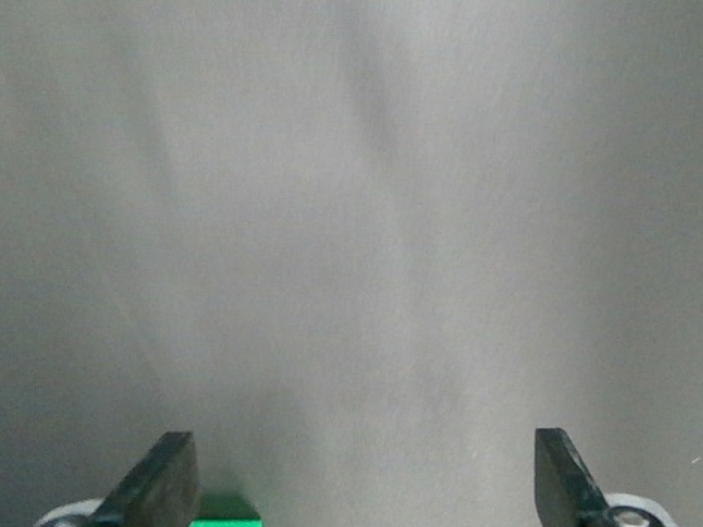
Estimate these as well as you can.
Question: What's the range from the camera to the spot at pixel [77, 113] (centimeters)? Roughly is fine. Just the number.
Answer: 24

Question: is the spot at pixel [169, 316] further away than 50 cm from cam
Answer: No.

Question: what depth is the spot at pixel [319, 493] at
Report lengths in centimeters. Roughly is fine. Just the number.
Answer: 29

